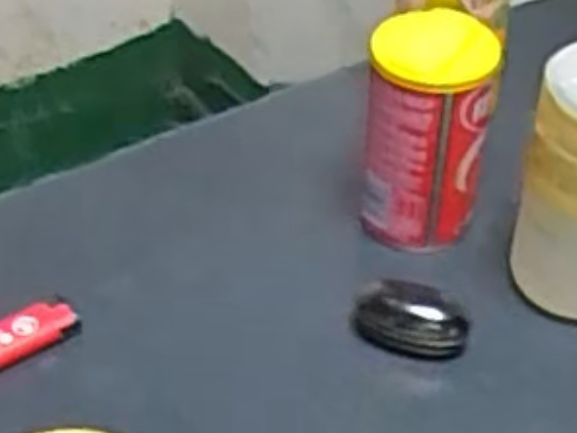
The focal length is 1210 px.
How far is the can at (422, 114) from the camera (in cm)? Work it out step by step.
Edges: (437, 7), (425, 250)
Actual span ≈ 13.4 cm
Apparent span = √((437 − 425)² + (250 − 7)²) = 243 px
Depth = focal length × actual span ÷ apparent span = 1210 × 13.4 ÷ 243 = 66.7 cm
